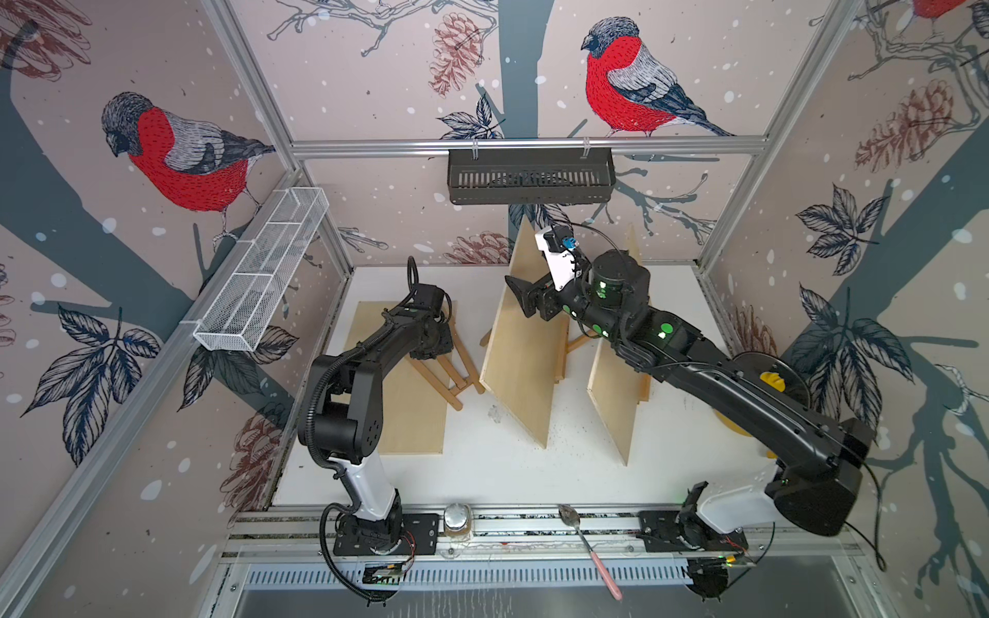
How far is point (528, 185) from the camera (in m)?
1.06
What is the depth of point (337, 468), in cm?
51.5
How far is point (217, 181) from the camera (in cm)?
74.9
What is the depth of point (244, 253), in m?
0.76
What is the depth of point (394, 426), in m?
0.89
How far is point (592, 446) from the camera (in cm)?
86.6
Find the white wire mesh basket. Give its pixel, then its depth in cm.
(239, 314), 72.0 cm
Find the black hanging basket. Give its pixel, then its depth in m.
(473, 179), 0.949 m
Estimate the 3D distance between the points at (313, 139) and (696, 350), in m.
0.98
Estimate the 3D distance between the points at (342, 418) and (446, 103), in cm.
74.2
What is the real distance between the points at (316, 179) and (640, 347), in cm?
96.5
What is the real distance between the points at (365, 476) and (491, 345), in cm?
27.7
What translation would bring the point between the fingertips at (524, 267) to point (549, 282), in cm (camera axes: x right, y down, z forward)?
3.3, 3.1, -9.0
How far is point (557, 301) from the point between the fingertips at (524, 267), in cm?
10.8
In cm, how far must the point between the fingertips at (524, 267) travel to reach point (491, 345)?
15.1
